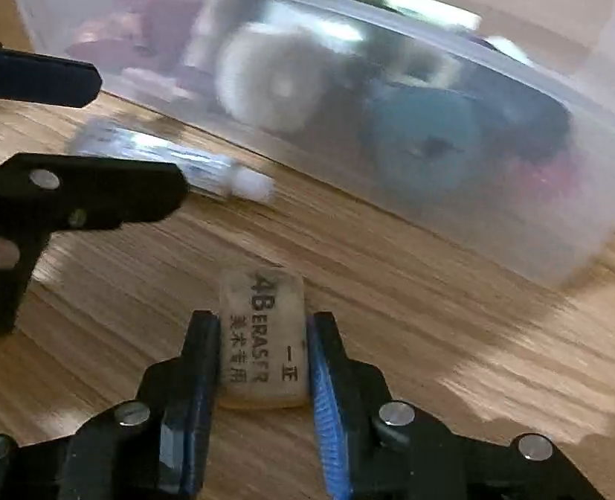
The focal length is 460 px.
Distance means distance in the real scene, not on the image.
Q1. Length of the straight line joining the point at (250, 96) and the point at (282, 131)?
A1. Roughly 1.6 cm

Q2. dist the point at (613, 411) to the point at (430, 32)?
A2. Roughly 13.1 cm

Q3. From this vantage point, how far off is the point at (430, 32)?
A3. Roughly 9.9 cm

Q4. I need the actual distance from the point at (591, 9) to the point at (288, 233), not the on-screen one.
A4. Roughly 20.0 cm

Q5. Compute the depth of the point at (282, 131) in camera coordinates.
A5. Roughly 15.5 cm

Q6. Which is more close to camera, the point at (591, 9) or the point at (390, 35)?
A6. The point at (390, 35)

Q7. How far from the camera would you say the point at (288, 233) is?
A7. Roughly 15.6 cm

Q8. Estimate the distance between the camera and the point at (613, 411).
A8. Roughly 12.2 cm

